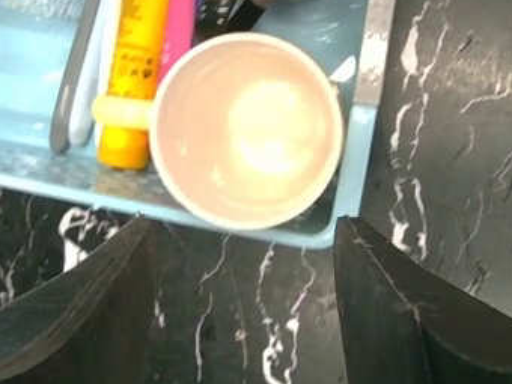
far object the cream cup vs the pink toothpaste at x=179, y=26:
The pink toothpaste.
the cream cup width:
8.1 centimeters.
straight-line distance the pink toothpaste at x=179, y=26 to the cream cup at x=241, y=116:
9.8 centimeters.
range to the yellow toothpaste at x=139, y=38:
36.0 centimeters.
